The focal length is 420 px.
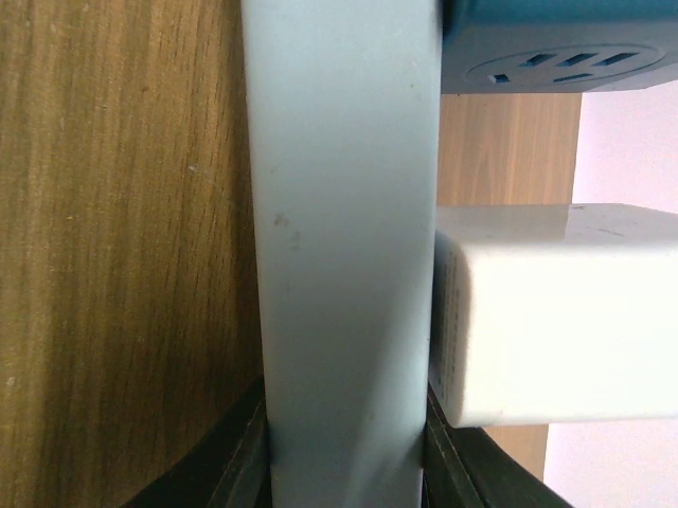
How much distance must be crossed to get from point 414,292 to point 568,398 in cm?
2.7

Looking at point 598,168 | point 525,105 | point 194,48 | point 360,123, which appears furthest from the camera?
point 598,168

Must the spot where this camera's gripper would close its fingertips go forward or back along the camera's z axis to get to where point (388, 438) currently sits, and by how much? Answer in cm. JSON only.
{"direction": "back", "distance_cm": 2.9}

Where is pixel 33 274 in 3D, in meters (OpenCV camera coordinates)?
(-0.049, 0.003, 0.066)

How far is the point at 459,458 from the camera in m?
0.059

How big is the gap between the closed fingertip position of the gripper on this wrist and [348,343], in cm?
3.8

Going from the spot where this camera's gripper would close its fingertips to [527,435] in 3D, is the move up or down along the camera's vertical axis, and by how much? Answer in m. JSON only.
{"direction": "down", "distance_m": 0.112}

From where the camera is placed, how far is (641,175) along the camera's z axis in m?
0.379

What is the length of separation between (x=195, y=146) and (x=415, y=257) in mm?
54

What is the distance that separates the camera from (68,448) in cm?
7.1

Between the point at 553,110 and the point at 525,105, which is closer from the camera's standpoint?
the point at 525,105

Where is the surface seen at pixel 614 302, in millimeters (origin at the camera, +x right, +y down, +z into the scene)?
(39, 7, 58)

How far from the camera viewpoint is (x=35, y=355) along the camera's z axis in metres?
0.067

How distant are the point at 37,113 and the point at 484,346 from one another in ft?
0.252

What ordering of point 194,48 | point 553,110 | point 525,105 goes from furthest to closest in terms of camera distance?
1. point 553,110
2. point 525,105
3. point 194,48

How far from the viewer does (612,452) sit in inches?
14.76

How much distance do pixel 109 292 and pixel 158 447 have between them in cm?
3.4

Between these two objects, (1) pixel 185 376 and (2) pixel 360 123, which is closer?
(2) pixel 360 123

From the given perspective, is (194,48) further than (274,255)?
Yes

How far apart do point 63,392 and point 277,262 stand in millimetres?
45

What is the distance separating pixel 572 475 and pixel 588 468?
17 mm

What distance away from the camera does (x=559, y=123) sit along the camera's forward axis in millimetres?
329

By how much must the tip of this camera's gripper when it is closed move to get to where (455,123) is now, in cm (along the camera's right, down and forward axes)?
(5.0, -9.1, 8.6)

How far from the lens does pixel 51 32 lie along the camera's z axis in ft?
0.215

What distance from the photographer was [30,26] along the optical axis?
6.3 cm

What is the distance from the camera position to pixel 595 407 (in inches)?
2.40

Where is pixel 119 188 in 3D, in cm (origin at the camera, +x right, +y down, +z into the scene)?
(-4.0, -1.2, 7.5)
